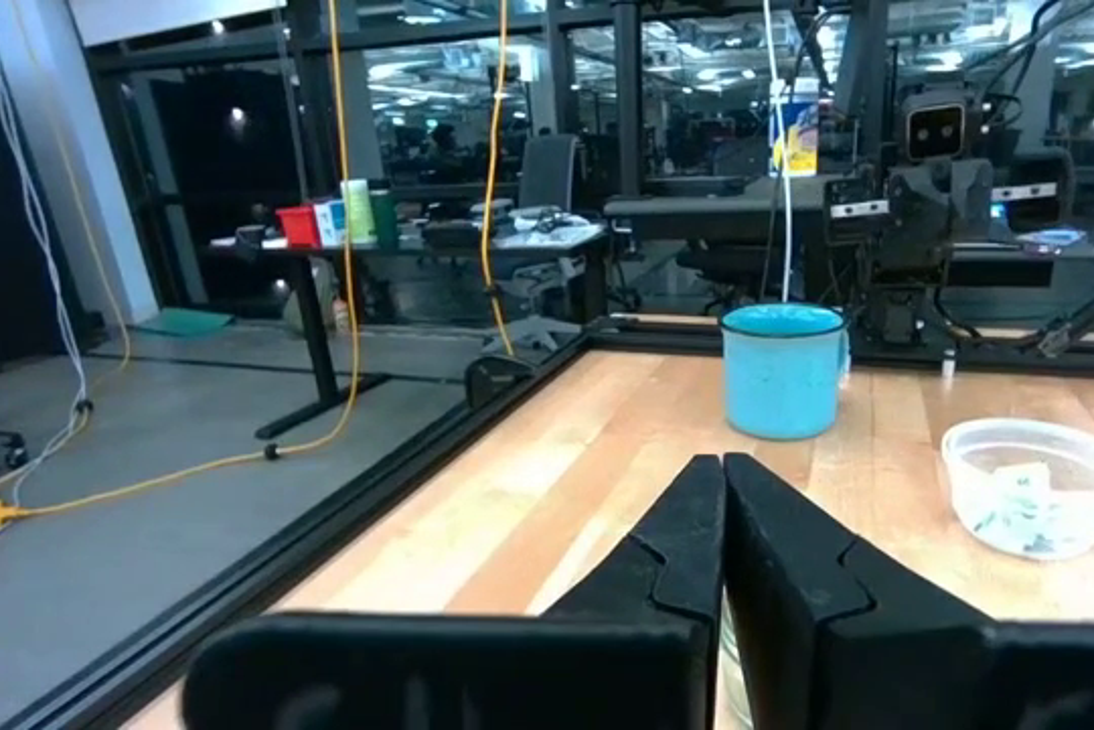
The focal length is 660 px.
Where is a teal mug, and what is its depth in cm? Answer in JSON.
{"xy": [785, 370], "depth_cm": 53.5}
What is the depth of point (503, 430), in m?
0.60
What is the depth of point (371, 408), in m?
2.83
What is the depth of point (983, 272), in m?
1.01
